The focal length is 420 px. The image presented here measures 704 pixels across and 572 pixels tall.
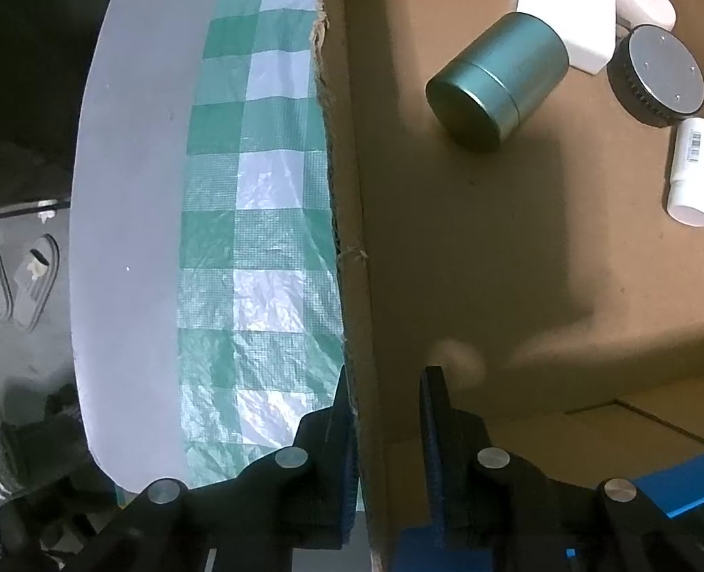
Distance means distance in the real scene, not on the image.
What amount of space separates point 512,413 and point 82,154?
284mm

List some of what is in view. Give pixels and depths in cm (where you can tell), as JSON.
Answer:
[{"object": "dark round disc", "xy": [660, 74], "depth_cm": 15.8}, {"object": "green tin", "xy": [495, 79], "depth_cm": 15.0}, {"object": "white bottle", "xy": [696, 170], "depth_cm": 15.9}, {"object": "cardboard box", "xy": [346, 246]}, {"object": "white block", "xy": [567, 11], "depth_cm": 16.2}]

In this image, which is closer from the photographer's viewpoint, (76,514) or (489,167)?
(489,167)

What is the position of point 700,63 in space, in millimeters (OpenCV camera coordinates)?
(211, -136, 161)

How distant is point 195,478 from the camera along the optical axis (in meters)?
0.201

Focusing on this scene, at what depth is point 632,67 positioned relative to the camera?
0.529 feet

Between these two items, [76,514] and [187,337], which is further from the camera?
[76,514]

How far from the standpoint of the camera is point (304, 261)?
0.199 m

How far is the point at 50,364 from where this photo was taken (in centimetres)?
98.0

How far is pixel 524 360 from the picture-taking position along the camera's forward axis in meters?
0.190

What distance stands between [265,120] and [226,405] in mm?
146

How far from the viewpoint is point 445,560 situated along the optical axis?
8.6 cm

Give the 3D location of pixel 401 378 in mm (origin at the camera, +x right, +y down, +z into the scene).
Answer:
(23, 44, 194)

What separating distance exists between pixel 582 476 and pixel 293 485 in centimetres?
10.1

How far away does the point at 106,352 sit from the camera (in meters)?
0.206

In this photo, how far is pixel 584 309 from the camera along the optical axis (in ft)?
0.619

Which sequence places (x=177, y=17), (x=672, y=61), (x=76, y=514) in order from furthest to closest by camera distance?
(x=76, y=514) > (x=177, y=17) > (x=672, y=61)

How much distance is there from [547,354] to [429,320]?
6.3 cm
